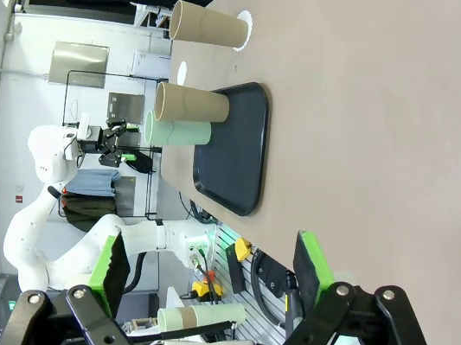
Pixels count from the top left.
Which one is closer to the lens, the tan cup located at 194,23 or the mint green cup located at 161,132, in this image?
tan cup

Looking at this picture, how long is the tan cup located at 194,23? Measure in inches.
6.7

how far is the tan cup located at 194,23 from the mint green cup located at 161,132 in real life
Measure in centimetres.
26.8

